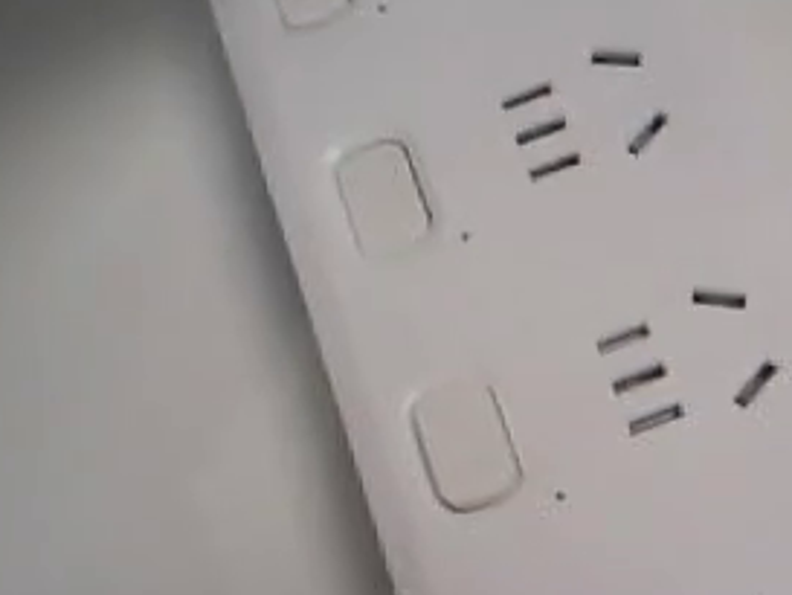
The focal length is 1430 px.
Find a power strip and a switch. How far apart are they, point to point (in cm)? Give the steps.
Power strip: at (622, 416), depth ~ 19.6 cm
Switch: at (474, 465), depth ~ 19.6 cm
Difference in the image plane ~ 2.1 cm
Depth difference = 19.6 - 19.6 = 0.0 cm
Total distance = sqrt(difference in the image plane**2 + depth difference**2) = sqrt(2.1**2 + 0.0**2) = 2.1 cm
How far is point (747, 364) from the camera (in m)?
0.196
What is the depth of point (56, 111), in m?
0.259
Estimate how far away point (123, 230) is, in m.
0.249
